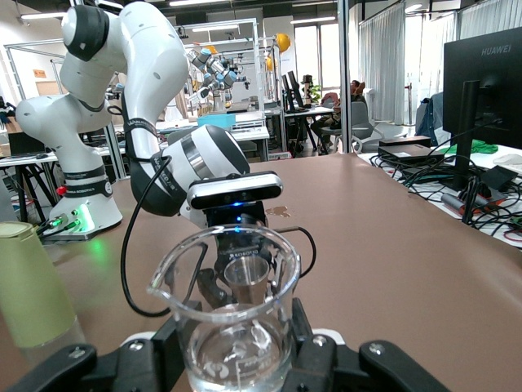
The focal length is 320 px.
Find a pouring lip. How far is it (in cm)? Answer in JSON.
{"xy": [180, 309], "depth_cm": 11.3}
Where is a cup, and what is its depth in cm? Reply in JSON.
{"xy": [232, 271], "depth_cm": 14.7}
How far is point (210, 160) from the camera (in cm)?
46.2
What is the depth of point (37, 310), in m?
0.39
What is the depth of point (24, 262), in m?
0.37
